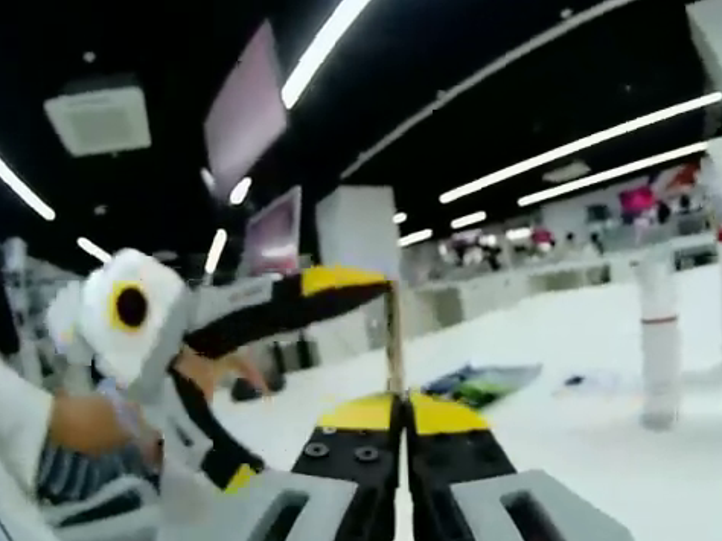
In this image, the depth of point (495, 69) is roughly 234 cm.
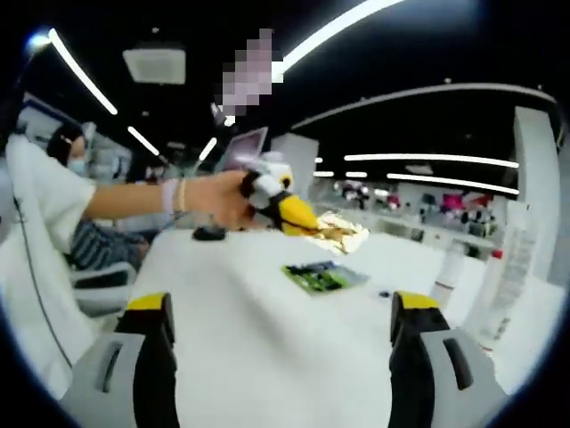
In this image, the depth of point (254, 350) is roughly 15 cm.
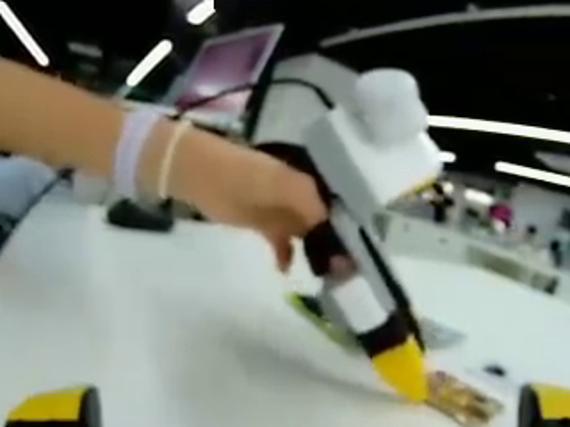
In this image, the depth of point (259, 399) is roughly 19 cm.
